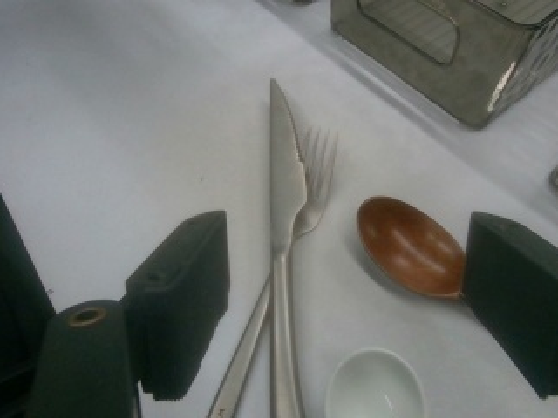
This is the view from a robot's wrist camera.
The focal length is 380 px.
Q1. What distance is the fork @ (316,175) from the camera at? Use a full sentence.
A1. The picture puts the fork @ (316,175) at a depth of 231 millimetres.

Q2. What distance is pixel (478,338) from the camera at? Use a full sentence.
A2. The picture puts pixel (478,338) at a depth of 178 millimetres.

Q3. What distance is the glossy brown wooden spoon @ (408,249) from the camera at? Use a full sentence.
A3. The picture puts the glossy brown wooden spoon @ (408,249) at a depth of 185 millimetres.

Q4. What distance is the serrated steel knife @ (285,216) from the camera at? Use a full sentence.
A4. The picture puts the serrated steel knife @ (285,216) at a depth of 206 millimetres.

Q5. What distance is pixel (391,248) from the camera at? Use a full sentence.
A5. The picture puts pixel (391,248) at a depth of 188 millimetres.

